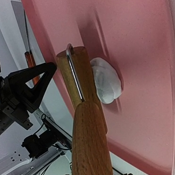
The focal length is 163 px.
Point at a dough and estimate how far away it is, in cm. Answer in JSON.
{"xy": [106, 81], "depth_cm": 15.3}
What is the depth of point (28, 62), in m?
0.350
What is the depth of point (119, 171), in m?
0.353
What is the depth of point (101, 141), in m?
0.105
